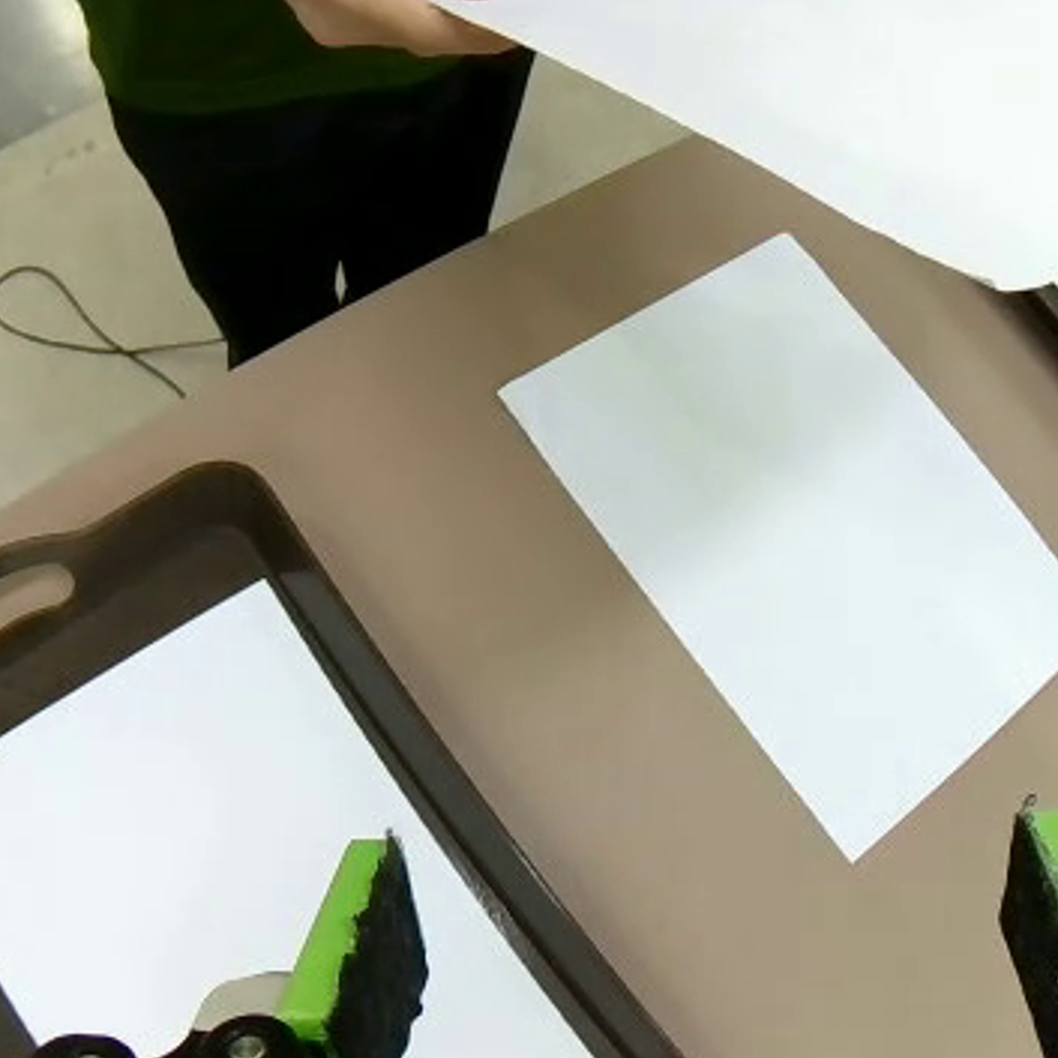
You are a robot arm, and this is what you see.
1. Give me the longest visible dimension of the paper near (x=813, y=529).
295 mm
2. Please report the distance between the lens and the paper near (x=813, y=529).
564 mm
